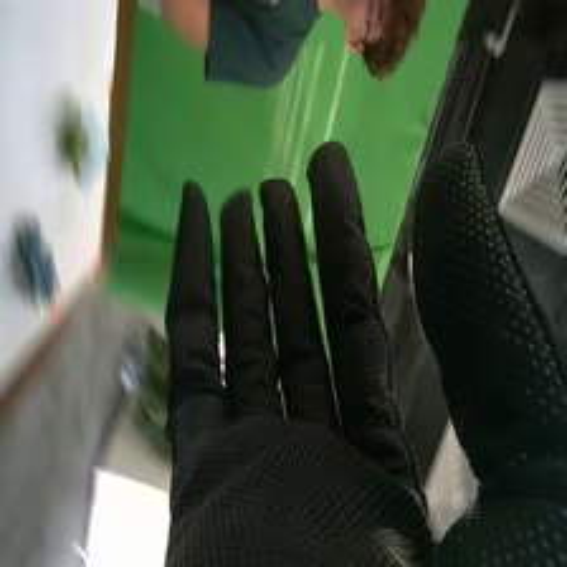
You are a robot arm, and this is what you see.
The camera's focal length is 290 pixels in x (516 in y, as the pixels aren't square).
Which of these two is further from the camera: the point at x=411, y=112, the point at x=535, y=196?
The point at x=535, y=196.
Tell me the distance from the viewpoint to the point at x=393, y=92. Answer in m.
1.36 m.
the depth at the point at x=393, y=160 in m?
1.42 m.
